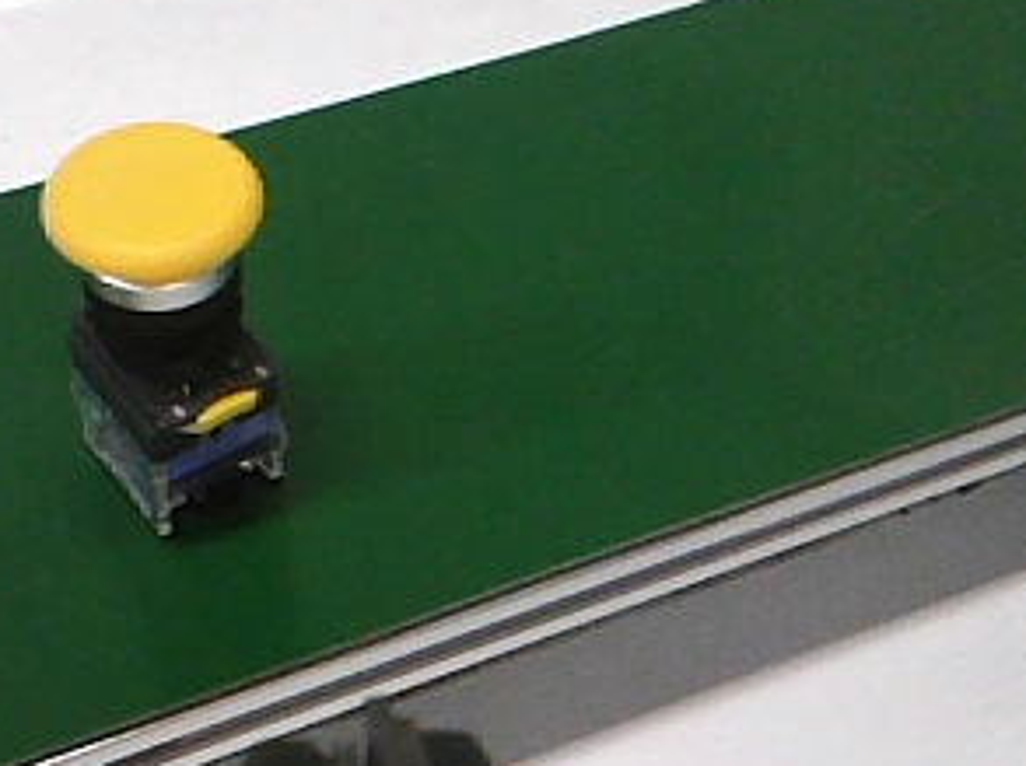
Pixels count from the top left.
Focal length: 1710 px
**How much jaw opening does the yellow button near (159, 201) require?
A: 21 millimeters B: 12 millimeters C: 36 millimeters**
C

